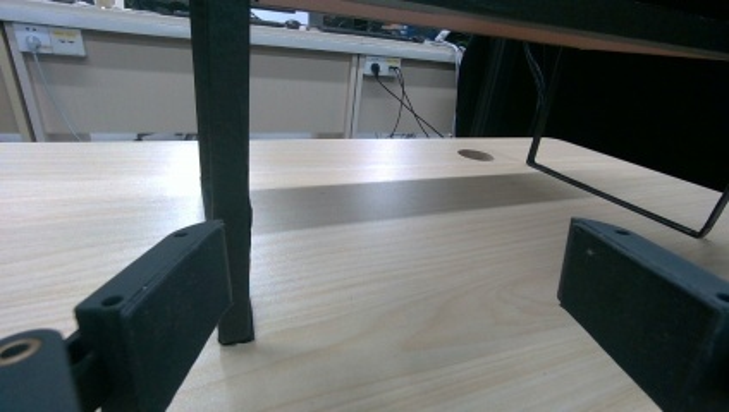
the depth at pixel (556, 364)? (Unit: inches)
7.5 inches
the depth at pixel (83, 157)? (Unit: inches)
14.8 inches
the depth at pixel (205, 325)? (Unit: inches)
3.2 inches
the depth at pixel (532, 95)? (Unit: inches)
52.1 inches
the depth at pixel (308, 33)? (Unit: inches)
58.1 inches
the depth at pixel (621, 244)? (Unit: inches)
3.1 inches
